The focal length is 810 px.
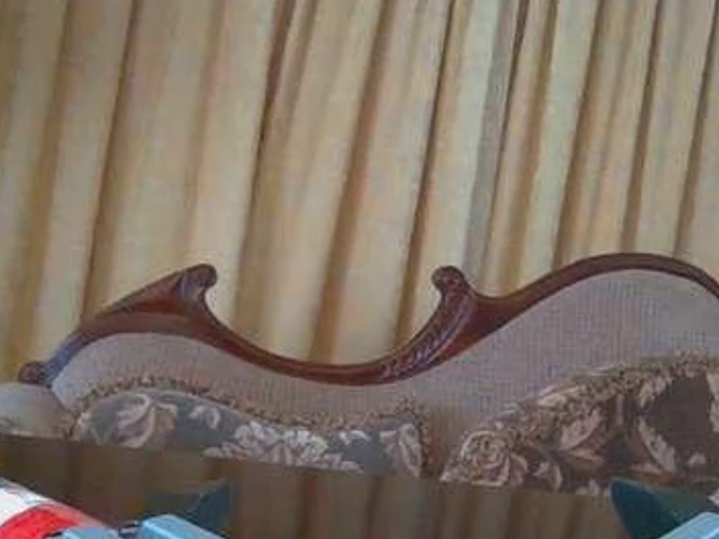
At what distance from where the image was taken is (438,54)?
2361 millimetres

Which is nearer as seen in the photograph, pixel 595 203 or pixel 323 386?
pixel 323 386

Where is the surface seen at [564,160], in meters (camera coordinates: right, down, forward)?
(0.627, -0.333, 2.455)

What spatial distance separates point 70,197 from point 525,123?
4.390 feet

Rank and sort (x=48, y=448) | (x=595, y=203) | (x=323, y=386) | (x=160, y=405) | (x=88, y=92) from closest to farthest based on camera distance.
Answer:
(x=48, y=448) < (x=160, y=405) < (x=323, y=386) < (x=88, y=92) < (x=595, y=203)

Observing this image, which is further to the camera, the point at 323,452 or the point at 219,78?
the point at 219,78

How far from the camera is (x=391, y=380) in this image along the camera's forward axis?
1.835 m

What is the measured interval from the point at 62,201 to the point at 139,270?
278 mm

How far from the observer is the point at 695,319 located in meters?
1.909

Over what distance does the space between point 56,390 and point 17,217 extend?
0.732 metres

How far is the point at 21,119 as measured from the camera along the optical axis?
2196 millimetres

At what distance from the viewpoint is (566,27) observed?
243.9 cm

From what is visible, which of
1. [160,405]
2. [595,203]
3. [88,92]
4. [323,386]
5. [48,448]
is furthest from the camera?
[595,203]

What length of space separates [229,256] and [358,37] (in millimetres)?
726

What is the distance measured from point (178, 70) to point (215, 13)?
0.622ft

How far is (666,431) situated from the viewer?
1.639 meters

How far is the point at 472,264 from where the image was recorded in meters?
2.379

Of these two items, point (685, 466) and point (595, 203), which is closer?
point (685, 466)

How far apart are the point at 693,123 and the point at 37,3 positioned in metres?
1.964

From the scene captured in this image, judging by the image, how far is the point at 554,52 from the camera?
2441mm

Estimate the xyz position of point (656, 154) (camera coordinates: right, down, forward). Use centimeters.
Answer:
(94.1, -36.5, 253.4)

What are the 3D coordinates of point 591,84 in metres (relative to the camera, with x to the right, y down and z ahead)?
(0.714, -0.568, 2.481)

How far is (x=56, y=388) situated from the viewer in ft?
5.489
